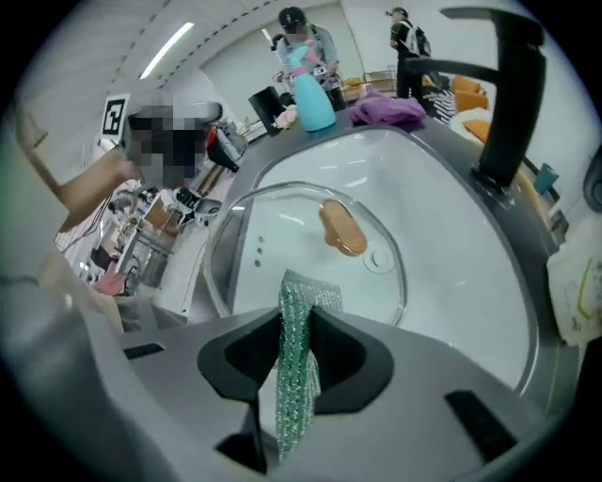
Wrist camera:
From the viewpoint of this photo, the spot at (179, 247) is 2.09 m away.
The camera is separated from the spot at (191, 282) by 1.50 m.
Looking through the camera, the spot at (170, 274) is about 1.81 m away.
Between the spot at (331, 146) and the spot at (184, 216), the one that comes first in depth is the spot at (331, 146).
